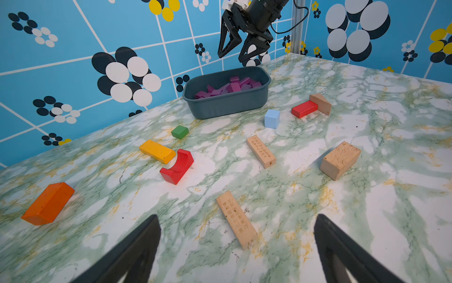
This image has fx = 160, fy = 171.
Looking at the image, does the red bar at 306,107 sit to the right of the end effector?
Yes.
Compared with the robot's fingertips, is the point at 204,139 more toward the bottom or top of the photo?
The point at 204,139 is nearer the top of the photo than the robot's fingertips.
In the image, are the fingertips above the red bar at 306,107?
No.
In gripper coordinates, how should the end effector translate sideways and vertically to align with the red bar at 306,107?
You'd move 0.183 m to the right and 0.039 m down.
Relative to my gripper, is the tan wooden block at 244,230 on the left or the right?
My answer: right.
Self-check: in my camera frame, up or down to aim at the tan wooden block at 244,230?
Down, in the image.
